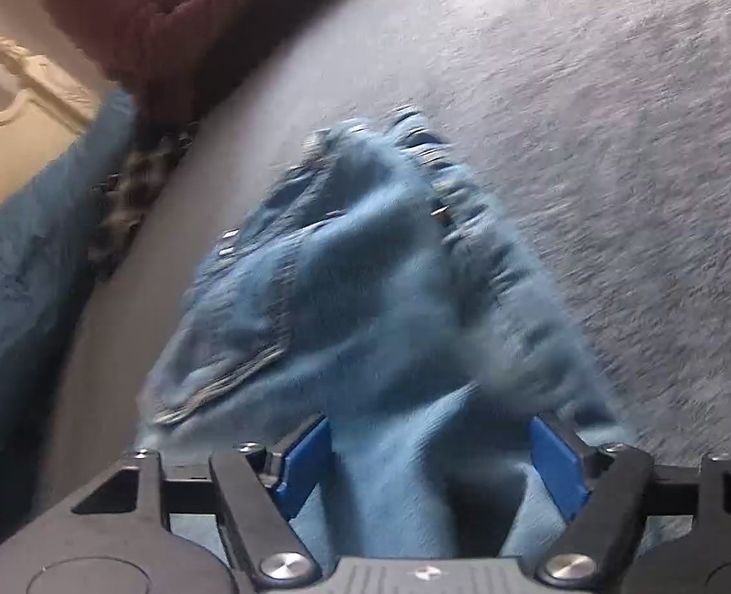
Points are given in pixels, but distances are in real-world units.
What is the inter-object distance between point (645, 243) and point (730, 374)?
0.06m

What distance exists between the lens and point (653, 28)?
18.2 cm

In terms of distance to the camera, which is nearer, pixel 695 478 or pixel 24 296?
pixel 695 478

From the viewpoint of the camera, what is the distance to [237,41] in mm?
682

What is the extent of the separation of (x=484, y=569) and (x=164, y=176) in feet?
2.59

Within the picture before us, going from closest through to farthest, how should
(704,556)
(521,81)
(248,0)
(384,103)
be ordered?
(704,556)
(521,81)
(384,103)
(248,0)

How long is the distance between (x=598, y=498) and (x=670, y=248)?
9.9 cm

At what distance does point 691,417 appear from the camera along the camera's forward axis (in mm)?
104

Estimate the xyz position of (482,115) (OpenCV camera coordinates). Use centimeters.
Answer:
(6.0, -9.9, 24.1)

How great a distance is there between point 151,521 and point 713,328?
0.14 meters

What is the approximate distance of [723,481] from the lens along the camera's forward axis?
0.07m

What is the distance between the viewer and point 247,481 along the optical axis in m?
0.09

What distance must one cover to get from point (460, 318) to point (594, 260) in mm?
51

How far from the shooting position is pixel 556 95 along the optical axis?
20.9 cm

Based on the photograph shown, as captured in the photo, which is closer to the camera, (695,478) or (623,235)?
(695,478)

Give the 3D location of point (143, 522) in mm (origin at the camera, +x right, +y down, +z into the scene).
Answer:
(-38, 36, 68)

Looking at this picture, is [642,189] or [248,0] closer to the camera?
[642,189]

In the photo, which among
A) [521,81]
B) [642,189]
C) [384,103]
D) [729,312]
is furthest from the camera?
[384,103]

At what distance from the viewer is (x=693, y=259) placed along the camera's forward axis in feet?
0.41

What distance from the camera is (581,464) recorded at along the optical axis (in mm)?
88

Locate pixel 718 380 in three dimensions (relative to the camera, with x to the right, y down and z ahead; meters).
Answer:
(0.094, 0.020, 0.103)

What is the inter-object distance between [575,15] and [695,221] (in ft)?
0.58

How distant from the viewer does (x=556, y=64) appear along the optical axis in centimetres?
22.0
